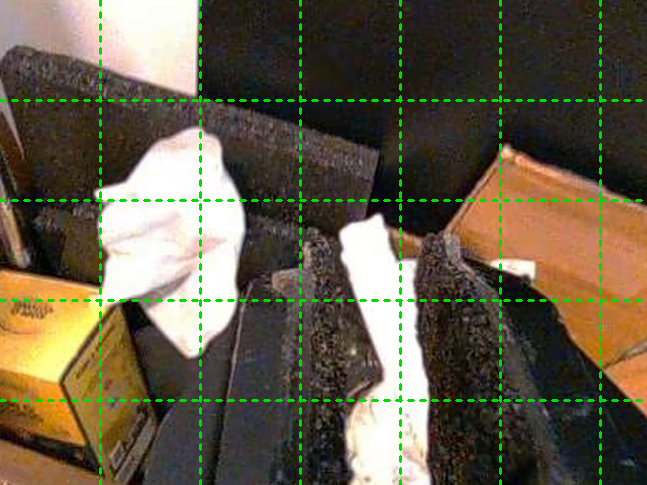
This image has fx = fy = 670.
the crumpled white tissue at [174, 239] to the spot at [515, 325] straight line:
341 mm
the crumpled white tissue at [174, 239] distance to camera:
398 mm
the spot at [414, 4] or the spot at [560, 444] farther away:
the spot at [414, 4]
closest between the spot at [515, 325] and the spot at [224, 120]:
the spot at [515, 325]
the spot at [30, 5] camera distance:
523 mm
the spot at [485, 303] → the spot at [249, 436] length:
32 mm
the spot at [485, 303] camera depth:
80 mm
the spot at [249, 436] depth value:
67 mm
